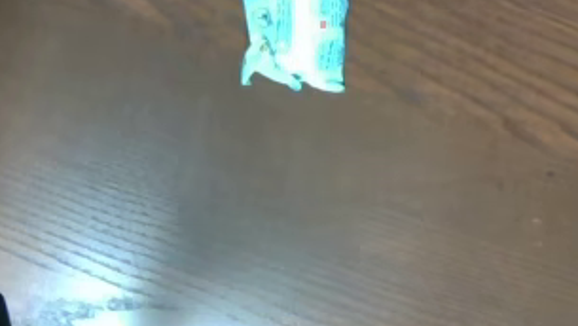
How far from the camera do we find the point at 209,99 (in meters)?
0.422

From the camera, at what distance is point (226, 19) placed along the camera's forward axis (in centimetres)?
41.5

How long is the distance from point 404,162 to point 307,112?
78mm

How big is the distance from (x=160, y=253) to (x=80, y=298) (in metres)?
0.062

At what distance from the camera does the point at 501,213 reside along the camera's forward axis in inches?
17.68

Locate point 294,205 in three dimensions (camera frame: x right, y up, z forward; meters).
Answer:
(0.004, -0.029, 0.436)

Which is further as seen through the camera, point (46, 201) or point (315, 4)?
point (46, 201)

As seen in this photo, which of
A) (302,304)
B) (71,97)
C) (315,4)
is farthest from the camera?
(302,304)

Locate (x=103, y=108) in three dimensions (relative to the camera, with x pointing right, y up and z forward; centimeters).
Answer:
(-12.5, 3.7, 41.7)

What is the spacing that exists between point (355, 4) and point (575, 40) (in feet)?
0.540

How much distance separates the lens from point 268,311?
0.444 m

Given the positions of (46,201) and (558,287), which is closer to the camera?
(46,201)

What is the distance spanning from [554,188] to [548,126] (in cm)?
4.6

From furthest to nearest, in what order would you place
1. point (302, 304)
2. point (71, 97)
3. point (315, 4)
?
point (302, 304) → point (71, 97) → point (315, 4)

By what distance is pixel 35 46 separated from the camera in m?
0.408

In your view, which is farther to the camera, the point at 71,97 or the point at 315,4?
the point at 71,97

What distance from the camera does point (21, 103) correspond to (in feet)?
1.351

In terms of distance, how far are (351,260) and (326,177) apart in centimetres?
6.2

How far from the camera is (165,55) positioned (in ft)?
1.362

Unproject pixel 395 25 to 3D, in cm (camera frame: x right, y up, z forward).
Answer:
(7.5, 9.7, 42.5)

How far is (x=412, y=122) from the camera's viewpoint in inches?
17.12

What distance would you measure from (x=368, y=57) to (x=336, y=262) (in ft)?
0.479

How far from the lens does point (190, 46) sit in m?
0.416
